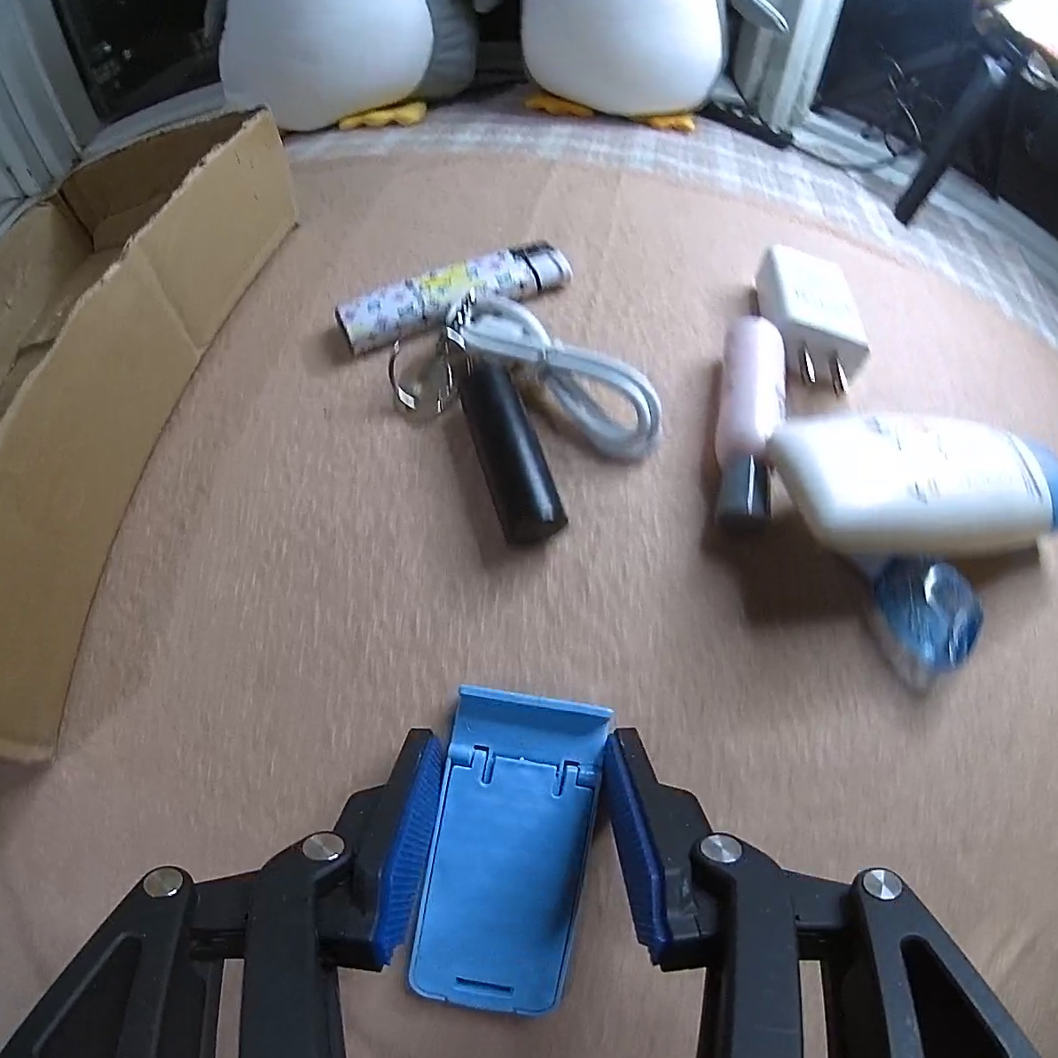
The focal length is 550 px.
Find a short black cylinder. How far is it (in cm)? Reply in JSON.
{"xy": [525, 497], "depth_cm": 13.2}
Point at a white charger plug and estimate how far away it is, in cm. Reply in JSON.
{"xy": [806, 296], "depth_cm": 14.8}
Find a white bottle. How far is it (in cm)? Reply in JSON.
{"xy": [880, 484], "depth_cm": 11.2}
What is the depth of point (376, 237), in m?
0.188
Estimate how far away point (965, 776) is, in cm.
12.1
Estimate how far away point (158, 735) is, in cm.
12.6
